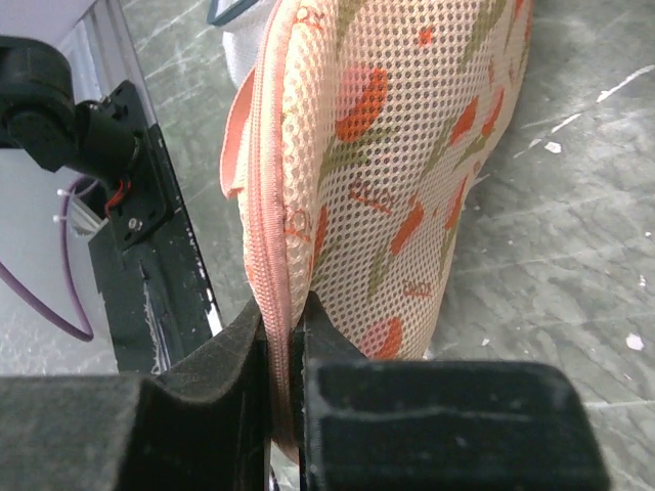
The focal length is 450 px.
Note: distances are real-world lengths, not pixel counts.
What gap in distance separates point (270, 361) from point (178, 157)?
38.1 cm

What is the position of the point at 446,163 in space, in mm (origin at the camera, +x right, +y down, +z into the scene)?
(50, -35, 189)

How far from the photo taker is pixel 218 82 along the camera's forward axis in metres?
0.42

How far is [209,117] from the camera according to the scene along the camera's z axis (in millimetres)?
415

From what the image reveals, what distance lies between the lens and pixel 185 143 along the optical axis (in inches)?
16.60

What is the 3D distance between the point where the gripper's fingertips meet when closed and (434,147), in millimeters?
80

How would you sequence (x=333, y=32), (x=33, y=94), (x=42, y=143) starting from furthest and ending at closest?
(x=42, y=143) → (x=33, y=94) → (x=333, y=32)

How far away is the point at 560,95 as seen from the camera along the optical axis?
0.27 metres

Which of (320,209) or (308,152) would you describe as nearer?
(308,152)

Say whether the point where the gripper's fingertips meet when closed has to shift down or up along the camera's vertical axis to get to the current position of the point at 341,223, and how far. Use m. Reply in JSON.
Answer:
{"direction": "up", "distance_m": 0.025}

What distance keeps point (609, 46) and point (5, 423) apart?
32.1cm

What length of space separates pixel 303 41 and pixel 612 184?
0.20 metres

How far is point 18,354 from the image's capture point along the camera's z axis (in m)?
0.47

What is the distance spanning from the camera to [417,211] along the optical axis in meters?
0.18

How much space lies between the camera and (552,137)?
0.26 m

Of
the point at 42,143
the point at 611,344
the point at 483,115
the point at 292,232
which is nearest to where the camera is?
the point at 292,232

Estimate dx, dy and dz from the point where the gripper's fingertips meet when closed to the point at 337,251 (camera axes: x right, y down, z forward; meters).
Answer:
(0.016, -0.016, 0.004)

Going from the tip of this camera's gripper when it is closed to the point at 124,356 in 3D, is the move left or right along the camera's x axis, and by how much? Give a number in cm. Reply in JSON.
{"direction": "left", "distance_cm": 16.7}

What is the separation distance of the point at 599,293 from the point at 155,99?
0.44 m

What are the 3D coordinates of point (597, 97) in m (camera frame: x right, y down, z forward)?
(0.152, -0.084, 0.256)

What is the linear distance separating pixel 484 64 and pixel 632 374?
0.16 meters

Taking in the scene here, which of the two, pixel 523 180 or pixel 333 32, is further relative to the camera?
pixel 523 180

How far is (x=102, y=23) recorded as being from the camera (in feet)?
1.84

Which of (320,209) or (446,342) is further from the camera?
(446,342)

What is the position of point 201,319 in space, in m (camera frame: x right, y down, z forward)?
(-0.103, 0.060, 0.356)

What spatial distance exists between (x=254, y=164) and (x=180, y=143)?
35.5 centimetres

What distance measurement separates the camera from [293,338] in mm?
99
